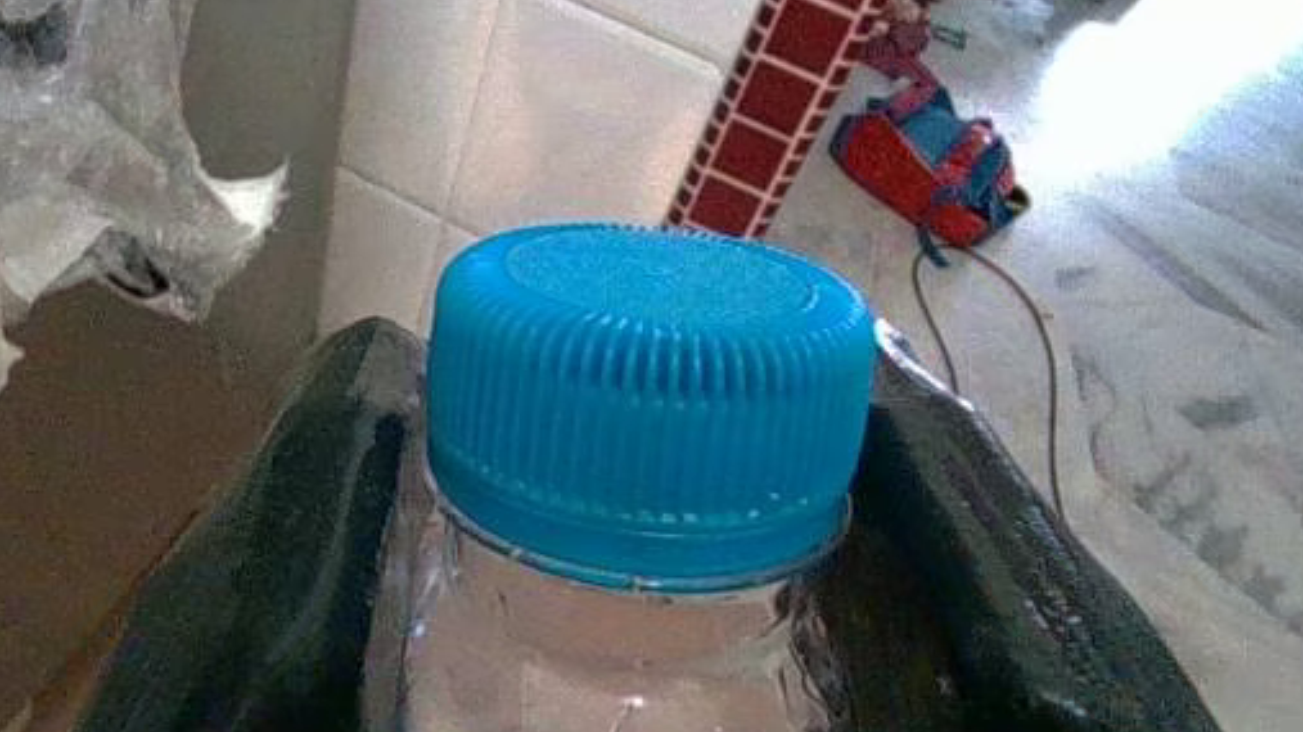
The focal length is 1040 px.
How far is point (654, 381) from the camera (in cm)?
6.1
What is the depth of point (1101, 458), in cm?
119.4
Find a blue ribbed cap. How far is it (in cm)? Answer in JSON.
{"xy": [648, 396], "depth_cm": 6.1}
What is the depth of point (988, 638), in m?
0.059
